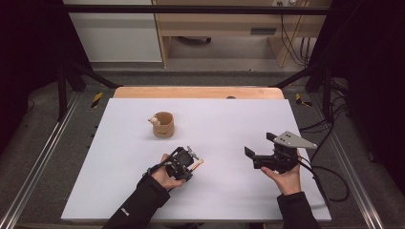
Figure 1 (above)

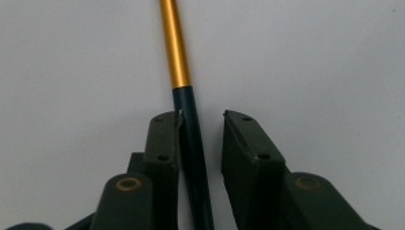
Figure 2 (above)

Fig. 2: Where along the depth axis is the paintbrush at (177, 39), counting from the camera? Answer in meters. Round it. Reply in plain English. It's 0.11 m away.
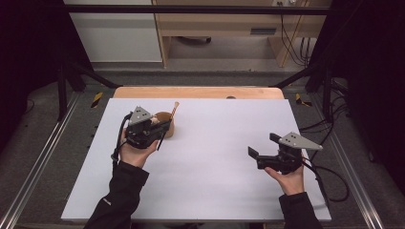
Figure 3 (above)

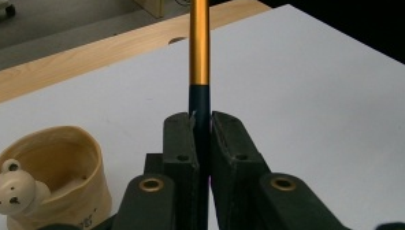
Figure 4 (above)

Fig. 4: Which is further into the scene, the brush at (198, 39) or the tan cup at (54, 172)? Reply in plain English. It would be the tan cup.
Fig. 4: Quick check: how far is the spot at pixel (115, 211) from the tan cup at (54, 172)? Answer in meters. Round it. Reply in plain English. Roughly 0.07 m.
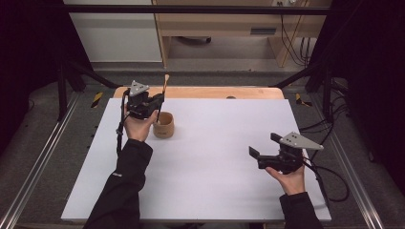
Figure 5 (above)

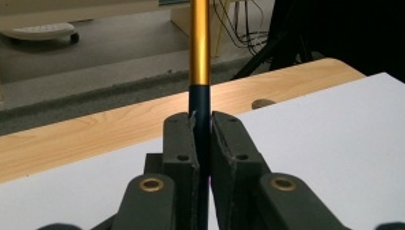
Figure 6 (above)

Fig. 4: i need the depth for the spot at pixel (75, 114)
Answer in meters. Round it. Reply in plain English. That's 0.34 m.
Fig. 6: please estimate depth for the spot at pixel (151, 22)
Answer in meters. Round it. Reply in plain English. Estimated at 2.06 m.
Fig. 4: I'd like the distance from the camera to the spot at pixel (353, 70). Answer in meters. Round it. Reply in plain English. About 0.47 m from the camera.
